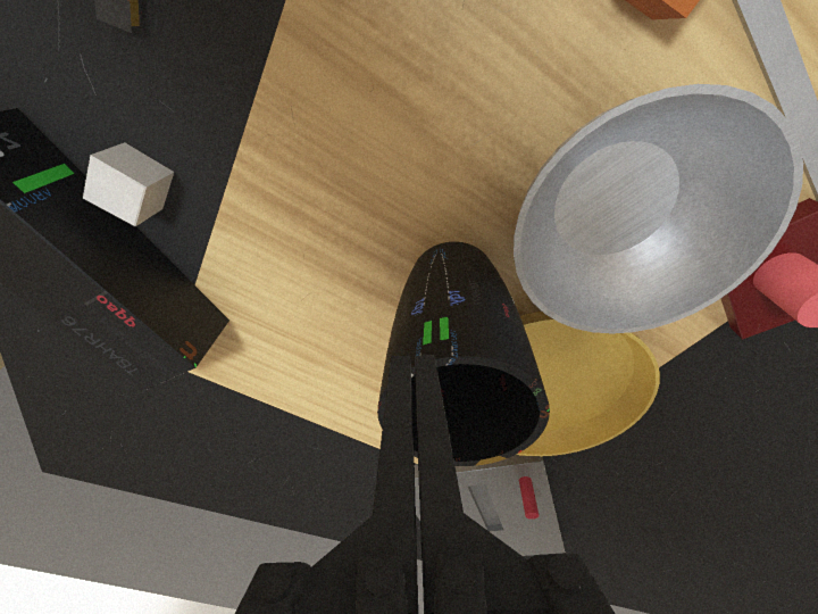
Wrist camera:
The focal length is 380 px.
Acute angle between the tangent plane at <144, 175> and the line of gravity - 0°
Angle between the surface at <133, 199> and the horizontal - 0°
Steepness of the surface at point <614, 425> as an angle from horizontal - 72°
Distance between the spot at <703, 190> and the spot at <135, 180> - 270 mm
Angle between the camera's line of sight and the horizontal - 54°
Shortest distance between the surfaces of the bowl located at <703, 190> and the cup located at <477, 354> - 7 mm
